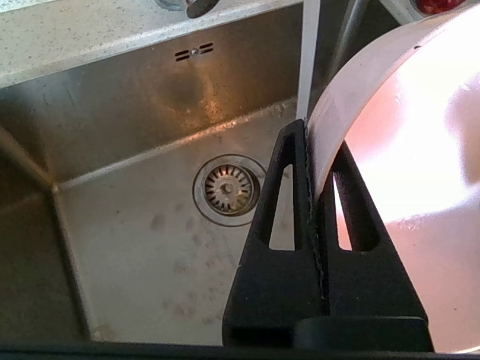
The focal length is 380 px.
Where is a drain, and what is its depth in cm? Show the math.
Position in the image: (229, 177)
Edges: (216, 223), (236, 155)
Size in the image = √((236 − 216)² + (223 − 155)²) = 71 px
Real size ≈ 11.1 cm
Distance from the camera = focal length × real size ÷ size in the image = 380 × 11.1 ÷ 71 = 59.4 cm
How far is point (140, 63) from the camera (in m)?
0.443
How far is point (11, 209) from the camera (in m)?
0.399
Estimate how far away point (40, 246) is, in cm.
43.5
